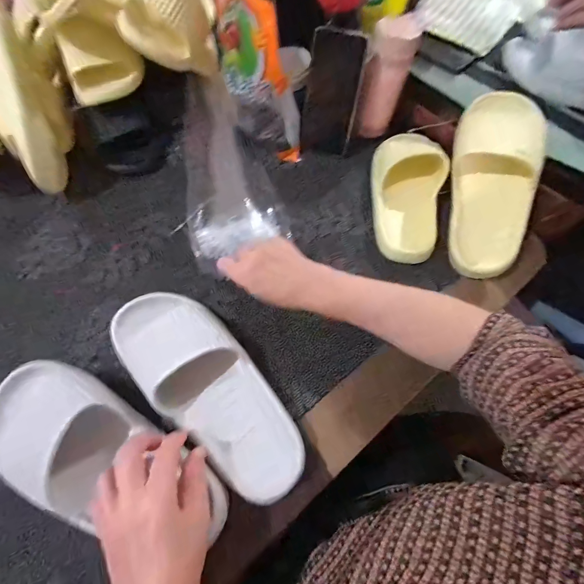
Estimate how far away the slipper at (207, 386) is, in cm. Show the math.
Opposite edges: (132, 299), (289, 492)
Physical size parallel to the image plane ≈ 25.9 cm
Size in pixels = sqrt((289 - 132)^2 + (492 - 299)^2) = 249 px
Focal length ≈ 320 px
Distance = focal length * physical size / size in pixels = 320 * 25.9 / 249 = 33.3 cm
